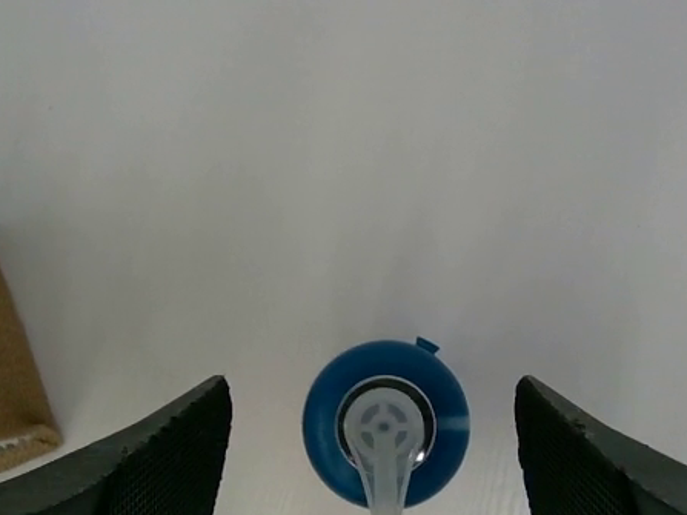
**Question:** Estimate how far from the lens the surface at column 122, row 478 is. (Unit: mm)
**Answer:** 87

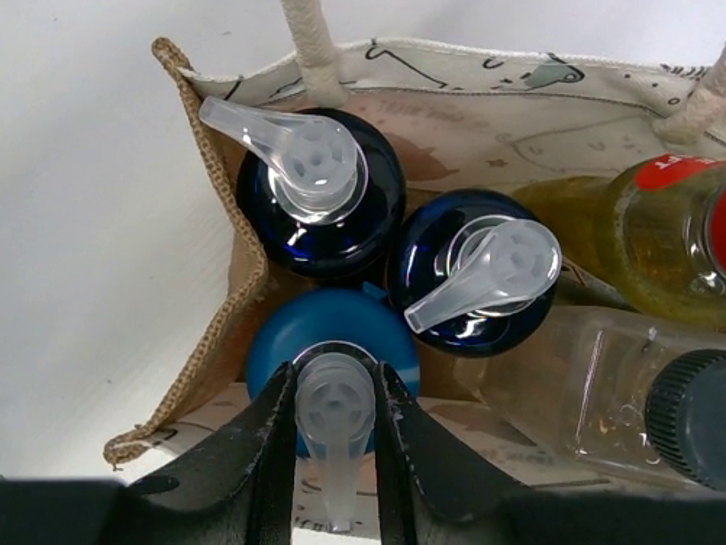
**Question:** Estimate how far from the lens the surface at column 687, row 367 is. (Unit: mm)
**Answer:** 144

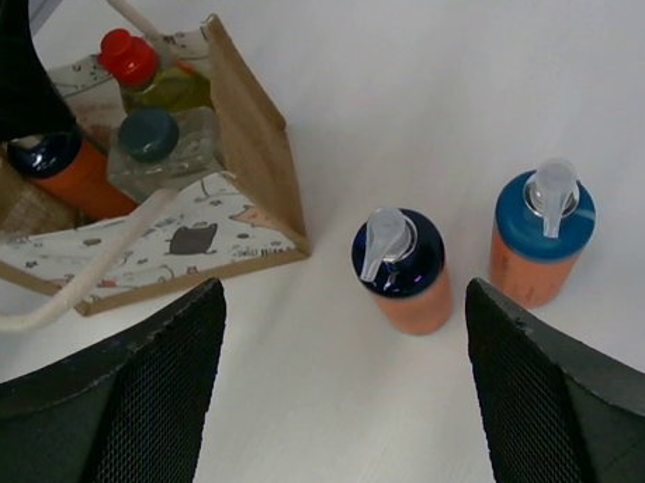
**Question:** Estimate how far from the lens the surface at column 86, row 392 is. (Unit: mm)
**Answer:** 79

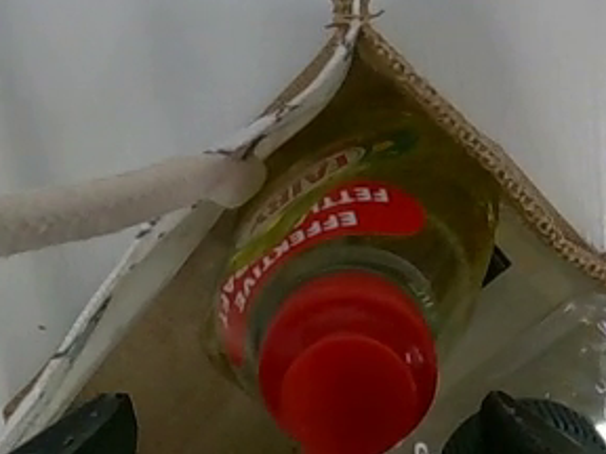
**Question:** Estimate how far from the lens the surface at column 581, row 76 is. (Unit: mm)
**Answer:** 311

